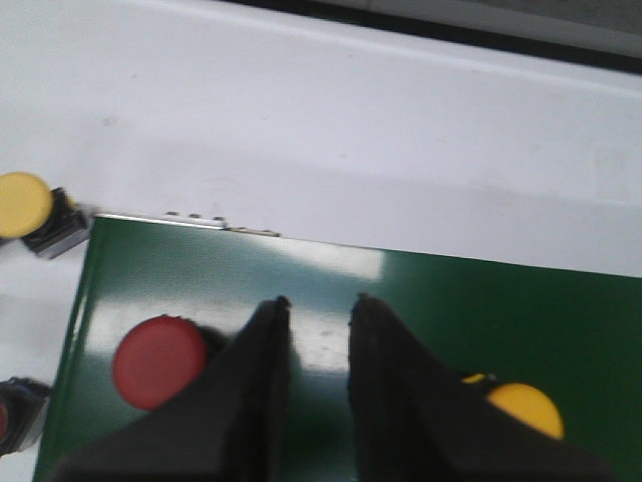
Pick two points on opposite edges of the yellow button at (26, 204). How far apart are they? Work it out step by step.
True size ≈ 3.5 cm
Opposite edges: (26, 173), (26, 234)
Apparent size = 234 − 173 = 61 px
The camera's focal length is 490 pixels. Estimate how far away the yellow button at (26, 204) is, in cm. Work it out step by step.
Distance from the camera = focal length × true size ÷ apparent size = 490 × 3.5 ÷ 61 = 28.1 cm
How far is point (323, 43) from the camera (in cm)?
41.1
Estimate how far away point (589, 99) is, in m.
0.427
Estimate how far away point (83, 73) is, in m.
0.381
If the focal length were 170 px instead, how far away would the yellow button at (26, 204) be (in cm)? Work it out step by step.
Distance from the camera = focal length × true size ÷ apparent size = 170 × 3.5 ÷ 61 = 9.8 cm
